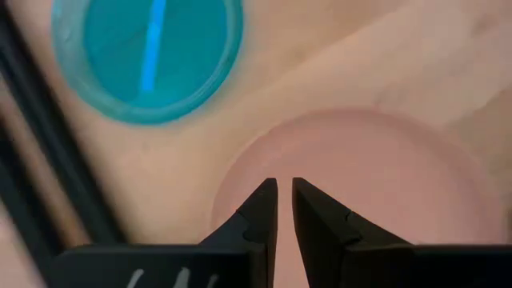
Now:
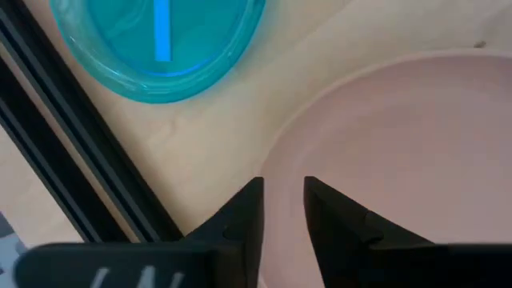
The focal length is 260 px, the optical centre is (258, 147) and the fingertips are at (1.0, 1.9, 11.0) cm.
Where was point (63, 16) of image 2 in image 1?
[62, 45]
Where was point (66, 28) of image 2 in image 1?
[61, 54]
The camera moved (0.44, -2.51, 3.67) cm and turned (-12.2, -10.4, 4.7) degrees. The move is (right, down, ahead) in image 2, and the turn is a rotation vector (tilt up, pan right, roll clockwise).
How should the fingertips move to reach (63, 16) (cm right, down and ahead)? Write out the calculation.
In image 1: (62, 45)
Lens distortion: small
Corrected for the turn = (62, 45) rotated by (12.2, 10.4, -4.7) degrees = (103, 6)
Shift in x = 103 − 63 = 40 px
Pixels from centre = 103 − 258 = -155 px
Depth = (focal length × move right − pixels from centre × move ahead) / shift = (260 × 0.44 − (-155) × 3.67) / 40 = (114.4 − (-568.85)) / 40 = 683.25 / 40 = 17.1 cm
Right of the camera ≈ -13.0 cm
Down from the camera ≈ -8.7 cm
Offset = (right, down, depth) − fingertips = (-13.0, -8.7, 17.1) − (1.0, 1.9, 11.0) = (-14.0, -10.6, 6.1) cm
Would closing now pinch that exact spot? no
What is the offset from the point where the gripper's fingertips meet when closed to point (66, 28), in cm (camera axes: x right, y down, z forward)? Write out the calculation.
In image 1: (61, 54)
Lens distortion: small
Corrected for the turn = (61, 54) rotated by (12.2, 10.4, -4.7) degrees = (105, 16)
Shift in x = 105 − 66 = 39 px
Pixels from centre = 105 − 258 = -153 px
Depth = (focal length × move right − pixels from centre × move ahead) / shift = (260 × 0.44 − (-153) × 3.67) / 39 = (114.4 − (-561.51)) / 39 = 675.91 / 39 = 17.3 cm
Right of the camera = (x − centre x) × depth / focal length = (66 − 258) × 17.3 / 260 = -12.8 cm
Down from the camera = (y − centre y) × depth / focal length = (28 − 147) × 17.3 / 260 = -7.9 cm
Offset = (right, down, depth) − fingertips = (-12.8, -7.9, 17.3) − (1.0, 1.9, 11.0) = (-13.8, -9.8, 6.3) cm
Would closing now pinch that exact spot? no
